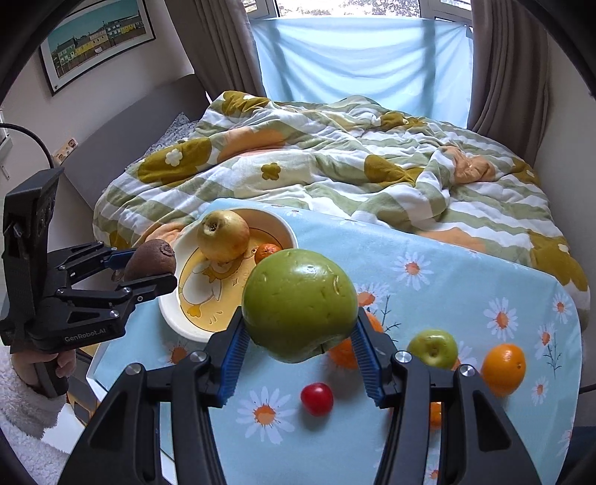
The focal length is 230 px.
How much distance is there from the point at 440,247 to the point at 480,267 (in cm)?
6.8

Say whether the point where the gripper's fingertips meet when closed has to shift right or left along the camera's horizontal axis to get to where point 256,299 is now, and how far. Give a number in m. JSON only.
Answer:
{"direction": "left", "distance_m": 0.018}

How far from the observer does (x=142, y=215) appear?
27.70 inches

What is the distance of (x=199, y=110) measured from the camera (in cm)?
122.0

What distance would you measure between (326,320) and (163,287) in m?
0.148

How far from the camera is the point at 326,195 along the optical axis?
0.612 m

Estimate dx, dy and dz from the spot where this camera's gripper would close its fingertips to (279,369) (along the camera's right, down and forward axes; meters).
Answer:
(-0.022, 0.085, 0.093)

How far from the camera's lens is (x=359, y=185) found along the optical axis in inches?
25.30

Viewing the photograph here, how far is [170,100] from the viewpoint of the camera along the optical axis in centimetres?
100.9

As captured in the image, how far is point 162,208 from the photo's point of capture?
71.1 centimetres

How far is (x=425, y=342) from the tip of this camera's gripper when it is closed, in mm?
126

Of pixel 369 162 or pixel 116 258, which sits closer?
pixel 116 258

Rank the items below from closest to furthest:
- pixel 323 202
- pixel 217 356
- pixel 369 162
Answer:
pixel 217 356 → pixel 323 202 → pixel 369 162

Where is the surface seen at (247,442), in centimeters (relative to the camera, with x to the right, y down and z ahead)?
(-5.3, 19.5, 17.5)

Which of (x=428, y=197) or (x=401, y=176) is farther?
(x=401, y=176)

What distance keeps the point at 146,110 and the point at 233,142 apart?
75.8cm

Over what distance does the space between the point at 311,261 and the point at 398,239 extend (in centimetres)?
23.9

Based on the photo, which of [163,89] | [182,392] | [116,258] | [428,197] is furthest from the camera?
[163,89]

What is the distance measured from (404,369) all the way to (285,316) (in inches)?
1.89

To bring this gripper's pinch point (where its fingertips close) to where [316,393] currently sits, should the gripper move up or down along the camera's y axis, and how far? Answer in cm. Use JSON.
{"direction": "down", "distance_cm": 8.9}

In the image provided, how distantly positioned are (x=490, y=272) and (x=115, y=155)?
4.798ft

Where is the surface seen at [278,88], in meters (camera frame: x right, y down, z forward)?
(-0.134, -1.131, 1.254)

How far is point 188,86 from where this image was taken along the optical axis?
107.6cm

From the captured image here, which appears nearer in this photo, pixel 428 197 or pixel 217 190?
pixel 428 197

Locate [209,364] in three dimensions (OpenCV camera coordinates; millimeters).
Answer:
(-32, 40, 72)

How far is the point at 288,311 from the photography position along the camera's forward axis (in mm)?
83

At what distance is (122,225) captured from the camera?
715 mm
